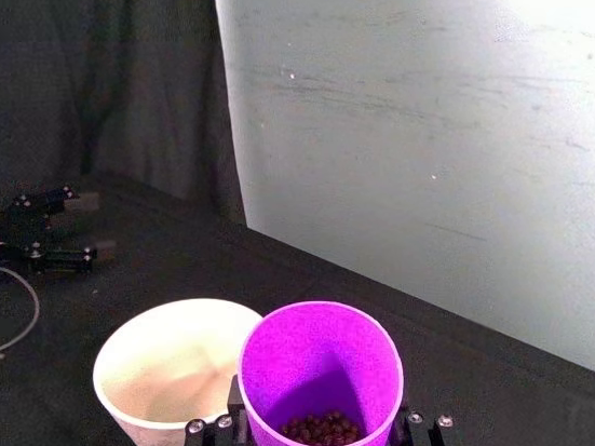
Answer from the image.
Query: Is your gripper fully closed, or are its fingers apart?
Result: Its fingers are apart, on either side of the purple cup.
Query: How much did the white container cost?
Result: Can't tell from the photo.
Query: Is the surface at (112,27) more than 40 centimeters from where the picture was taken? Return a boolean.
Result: True
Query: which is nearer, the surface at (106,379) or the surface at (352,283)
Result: The surface at (106,379).
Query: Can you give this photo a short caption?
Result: Purple cup of beads beside a white cup
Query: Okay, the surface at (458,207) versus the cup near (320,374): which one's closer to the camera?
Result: The cup near (320,374).
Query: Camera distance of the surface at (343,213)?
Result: 90.2 centimeters.
